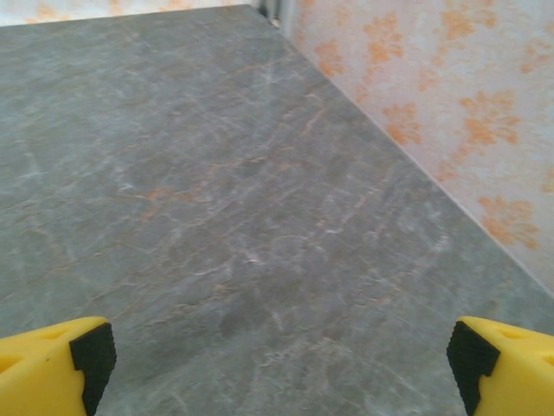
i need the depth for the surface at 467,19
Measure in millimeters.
Somewhere near 282 millimeters.
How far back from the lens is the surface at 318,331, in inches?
About 8 inches from the camera.
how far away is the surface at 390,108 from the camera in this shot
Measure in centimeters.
It's roughly 38 centimeters from the lens.
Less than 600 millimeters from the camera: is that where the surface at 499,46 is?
yes
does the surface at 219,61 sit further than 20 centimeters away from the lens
yes
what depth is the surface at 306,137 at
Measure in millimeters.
292 millimeters from the camera.
